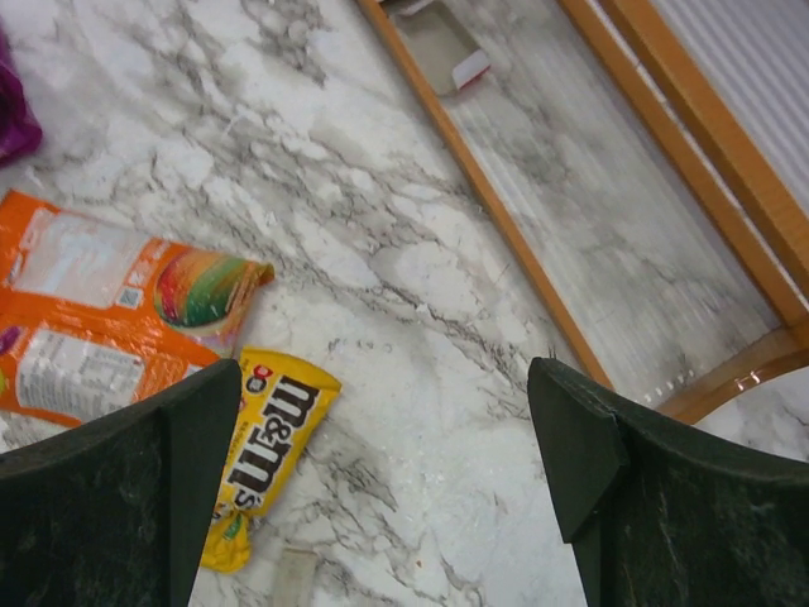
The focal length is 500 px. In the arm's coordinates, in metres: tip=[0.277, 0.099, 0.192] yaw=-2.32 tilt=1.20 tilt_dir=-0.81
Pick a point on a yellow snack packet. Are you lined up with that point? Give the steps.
Yellow snack packet: pixel (287, 395)
Going straight down, the gripper lands at: (347, 421)
Error right in the picture ≈ -0.037 m
Error up in the picture ≈ 0.013 m
Picture right, in the arm's axes = (cos(yaw), sin(yaw)) = (cos(-2.32), sin(-2.32)) = (-0.681, -0.732)
Picture up, in the arm's axes = (-sin(yaw), cos(yaw)) = (0.732, -0.681)
Move = error right × picture right + error up × picture up = -0.037 × (-0.681, -0.732) + 0.013 × (0.732, -0.681) = (0.035, 0.018) m
Goal = tip + move = (0.277, 0.099) + (0.035, 0.018) = (0.312, 0.117) m
Length of the move = √(0.035² + 0.018²) = 0.039 m
Lined up (within 0.02 m)? 0.039 ≥ 0.02, so no
